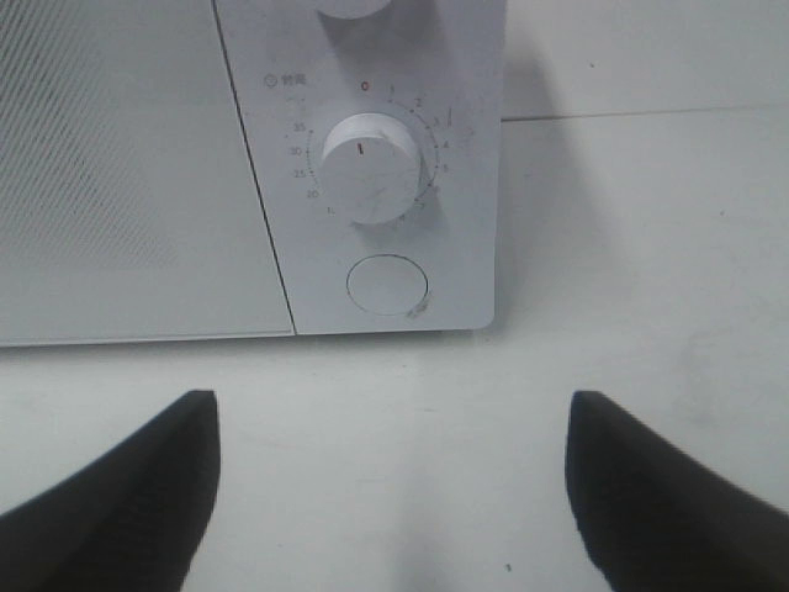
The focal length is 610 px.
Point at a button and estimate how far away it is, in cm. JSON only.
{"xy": [386, 285], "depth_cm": 26.8}
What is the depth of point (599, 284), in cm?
32.7
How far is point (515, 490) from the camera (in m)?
0.236
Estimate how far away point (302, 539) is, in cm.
22.9
